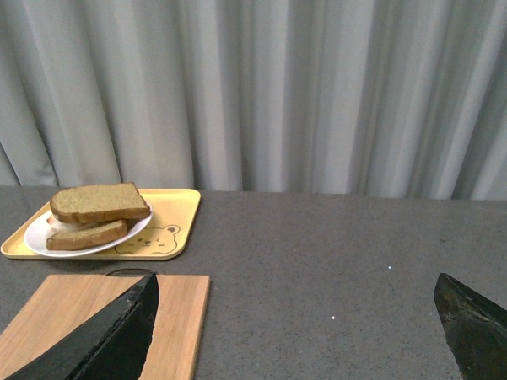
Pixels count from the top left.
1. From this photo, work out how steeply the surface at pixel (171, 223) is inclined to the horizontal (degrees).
1
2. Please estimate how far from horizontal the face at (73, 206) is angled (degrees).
3
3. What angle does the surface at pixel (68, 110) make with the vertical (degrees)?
7
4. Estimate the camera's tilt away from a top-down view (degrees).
63
